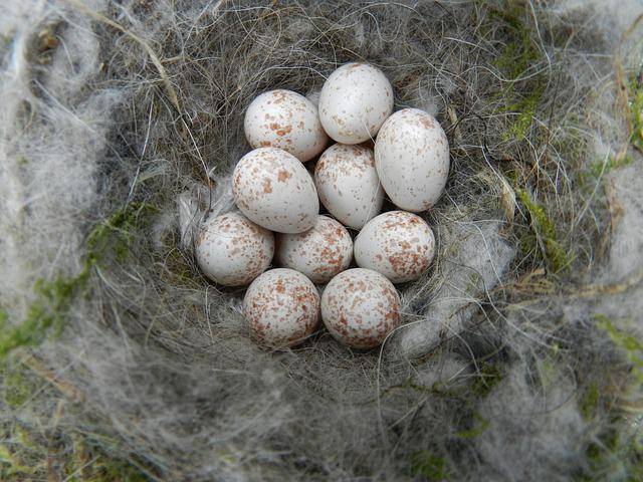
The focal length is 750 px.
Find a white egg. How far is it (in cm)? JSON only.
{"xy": [412, 159], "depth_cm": 11.9}
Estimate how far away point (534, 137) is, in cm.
11.9
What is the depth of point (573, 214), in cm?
11.0
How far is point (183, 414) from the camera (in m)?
0.095
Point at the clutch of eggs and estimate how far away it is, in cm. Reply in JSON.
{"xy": [348, 203], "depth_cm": 12.6}
